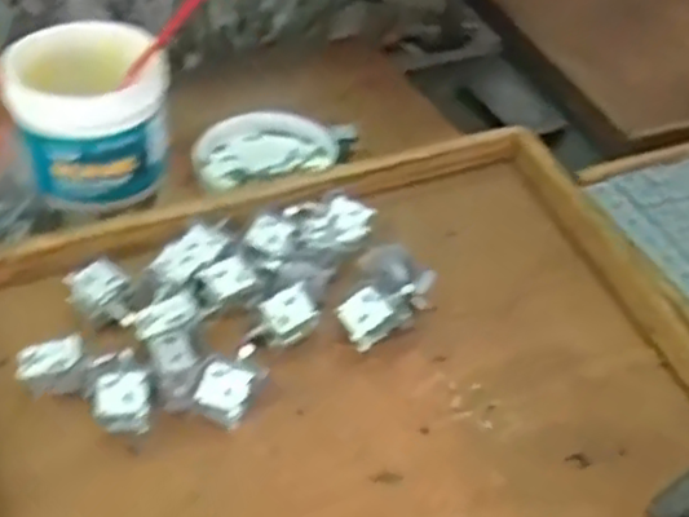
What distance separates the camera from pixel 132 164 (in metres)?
0.633

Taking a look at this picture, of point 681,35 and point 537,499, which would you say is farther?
point 681,35

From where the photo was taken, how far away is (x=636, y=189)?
2.483 ft

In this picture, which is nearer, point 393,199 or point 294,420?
point 294,420

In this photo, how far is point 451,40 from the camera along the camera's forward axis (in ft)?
3.930

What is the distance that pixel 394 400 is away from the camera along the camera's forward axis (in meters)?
0.576

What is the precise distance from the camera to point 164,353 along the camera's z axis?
0.541 m

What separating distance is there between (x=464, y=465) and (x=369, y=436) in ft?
0.214

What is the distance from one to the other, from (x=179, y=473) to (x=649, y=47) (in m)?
0.821

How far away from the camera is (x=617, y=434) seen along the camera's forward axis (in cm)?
57.6

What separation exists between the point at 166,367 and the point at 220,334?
9.1 centimetres

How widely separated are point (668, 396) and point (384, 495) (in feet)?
0.720

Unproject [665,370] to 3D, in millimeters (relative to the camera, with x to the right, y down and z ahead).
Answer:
(230, 80, 609)

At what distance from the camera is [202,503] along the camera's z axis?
1.674ft

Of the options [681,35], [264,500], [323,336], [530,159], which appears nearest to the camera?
[264,500]

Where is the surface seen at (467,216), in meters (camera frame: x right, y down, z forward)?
(0.106, -0.036, 0.727)

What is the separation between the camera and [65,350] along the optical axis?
0.523 metres

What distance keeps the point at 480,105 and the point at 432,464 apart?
1.527ft

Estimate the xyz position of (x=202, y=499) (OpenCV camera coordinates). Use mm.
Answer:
(-88, 149, 512)

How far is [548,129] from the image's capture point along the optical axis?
0.889 metres

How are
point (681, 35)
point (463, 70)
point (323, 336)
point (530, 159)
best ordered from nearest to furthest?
point (323, 336) < point (530, 159) < point (463, 70) < point (681, 35)

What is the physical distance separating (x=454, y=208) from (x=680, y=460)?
0.898 feet
